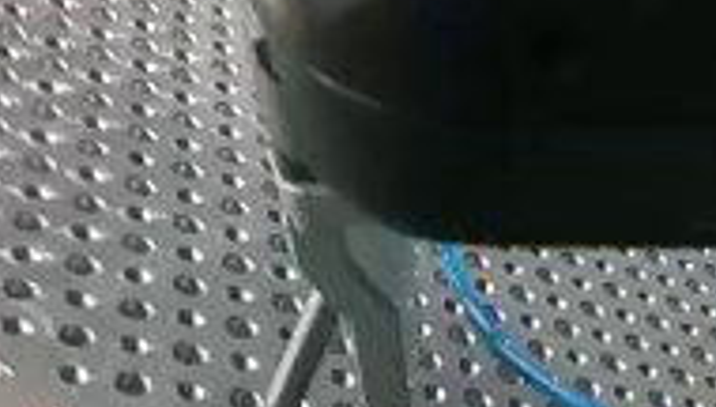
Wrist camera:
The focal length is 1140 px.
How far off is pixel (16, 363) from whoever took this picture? about 0.290 meters
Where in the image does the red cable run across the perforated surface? The cable on the right side of the image is blue, not red.
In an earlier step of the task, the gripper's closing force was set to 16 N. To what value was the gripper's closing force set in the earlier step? The gripper's closing force was set to 16 N.
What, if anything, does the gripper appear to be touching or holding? Possibly a thin grey rod
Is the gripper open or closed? It cannot be determined clearly
